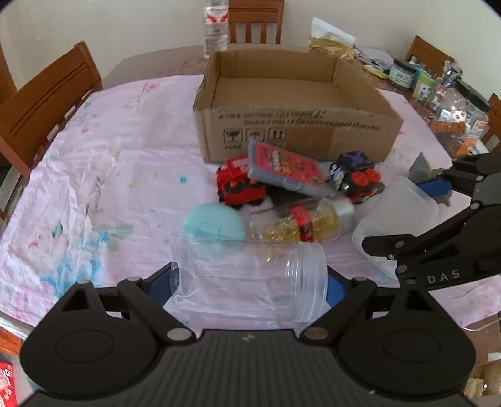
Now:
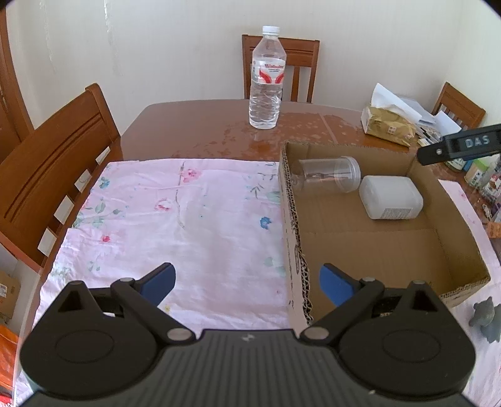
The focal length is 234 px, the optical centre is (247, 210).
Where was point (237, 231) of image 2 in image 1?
[178, 109]
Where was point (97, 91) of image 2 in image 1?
[84, 47]
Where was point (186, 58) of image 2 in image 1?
[161, 24]
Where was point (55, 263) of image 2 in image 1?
[45, 155]
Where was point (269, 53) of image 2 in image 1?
[216, 3]
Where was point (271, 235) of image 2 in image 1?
hidden
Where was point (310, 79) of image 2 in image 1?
[276, 33]
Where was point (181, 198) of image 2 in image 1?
[142, 100]
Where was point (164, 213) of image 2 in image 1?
[128, 109]
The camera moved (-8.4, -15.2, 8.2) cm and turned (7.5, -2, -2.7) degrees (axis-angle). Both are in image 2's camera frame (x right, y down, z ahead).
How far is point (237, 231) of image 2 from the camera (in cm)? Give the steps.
Same point in image 1: (178, 109)
Lens distortion: too large to triangulate
Depth ≈ 29.5 cm
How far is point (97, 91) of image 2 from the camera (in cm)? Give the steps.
Same point in image 1: (84, 47)
Lens distortion: too large to triangulate
Depth ≈ 39.8 cm
